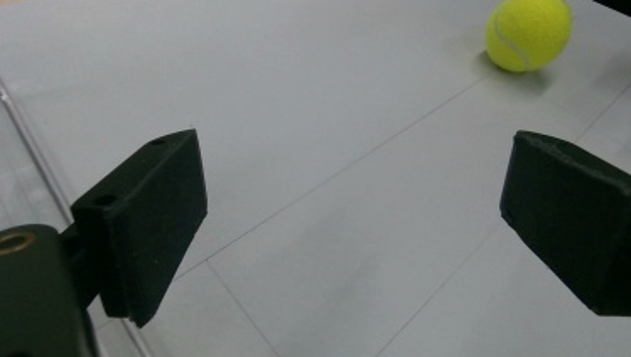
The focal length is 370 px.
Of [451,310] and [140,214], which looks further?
[451,310]

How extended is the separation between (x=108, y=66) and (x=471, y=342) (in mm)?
300

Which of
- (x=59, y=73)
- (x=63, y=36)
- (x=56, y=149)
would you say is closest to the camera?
(x=56, y=149)

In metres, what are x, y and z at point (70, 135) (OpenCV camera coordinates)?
(-0.152, -0.027, 0.232)

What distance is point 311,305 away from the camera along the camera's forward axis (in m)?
0.183

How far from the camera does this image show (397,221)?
0.219 m

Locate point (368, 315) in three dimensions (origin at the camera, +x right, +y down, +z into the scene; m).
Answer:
(0.027, 0.069, 0.183)

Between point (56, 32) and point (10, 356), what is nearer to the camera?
point (10, 356)

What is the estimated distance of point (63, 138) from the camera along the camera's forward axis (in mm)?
230

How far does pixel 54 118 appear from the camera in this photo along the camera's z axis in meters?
0.240

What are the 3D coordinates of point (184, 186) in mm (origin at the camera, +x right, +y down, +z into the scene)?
(-32, 2, 91)

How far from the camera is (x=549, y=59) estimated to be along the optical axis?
301mm

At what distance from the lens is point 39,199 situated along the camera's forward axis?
0.203m

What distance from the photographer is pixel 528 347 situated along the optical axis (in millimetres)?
180

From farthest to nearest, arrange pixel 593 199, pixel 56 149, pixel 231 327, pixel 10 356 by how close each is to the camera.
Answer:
1. pixel 56 149
2. pixel 231 327
3. pixel 593 199
4. pixel 10 356

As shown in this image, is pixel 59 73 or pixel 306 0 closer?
pixel 59 73

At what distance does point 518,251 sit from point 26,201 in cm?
28.0

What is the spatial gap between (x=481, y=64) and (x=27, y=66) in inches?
14.41

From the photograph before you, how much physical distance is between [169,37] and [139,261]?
0.921ft

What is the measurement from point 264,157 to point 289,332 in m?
0.110

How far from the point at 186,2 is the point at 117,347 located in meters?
0.298

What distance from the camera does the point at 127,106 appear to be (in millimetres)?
253

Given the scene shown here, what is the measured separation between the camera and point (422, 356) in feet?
0.569
